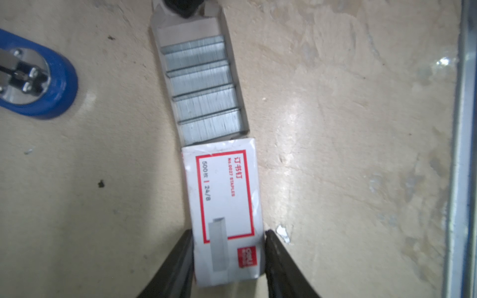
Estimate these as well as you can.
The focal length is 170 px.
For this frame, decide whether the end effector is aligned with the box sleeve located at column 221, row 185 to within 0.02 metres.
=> no
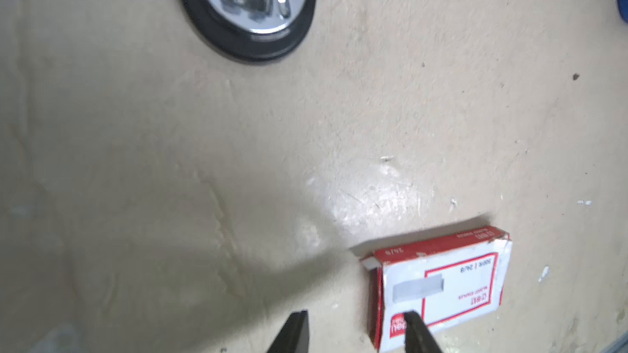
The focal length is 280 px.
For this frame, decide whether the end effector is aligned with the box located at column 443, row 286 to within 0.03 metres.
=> no
